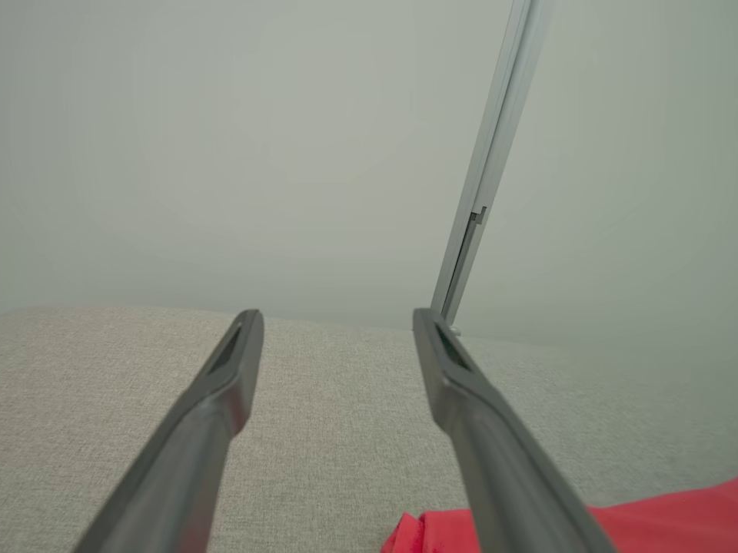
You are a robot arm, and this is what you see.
The camera is separated from the red garment at pixel x=700, y=507 by 11 inches.
The camera is separated from the point at x=217, y=37 by 23 inches.
The camera is separated from the point at x=174, y=245 by 27 inches.
The camera is separated from the point at x=264, y=413 by 11 inches.
The camera is separated from the point at x=223, y=116 by 24 inches.
The camera is separated from the point at x=727, y=104 by 29 inches.
